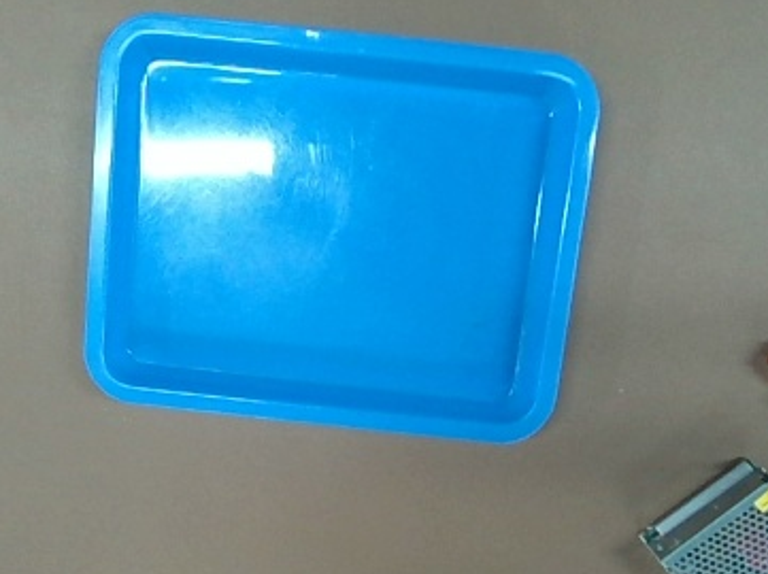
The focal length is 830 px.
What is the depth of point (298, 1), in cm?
56.4
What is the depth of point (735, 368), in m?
0.602
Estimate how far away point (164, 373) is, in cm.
60.2
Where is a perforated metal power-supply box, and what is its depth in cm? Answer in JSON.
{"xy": [741, 551], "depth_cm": 58.9}
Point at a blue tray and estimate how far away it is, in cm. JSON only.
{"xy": [339, 213], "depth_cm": 58.8}
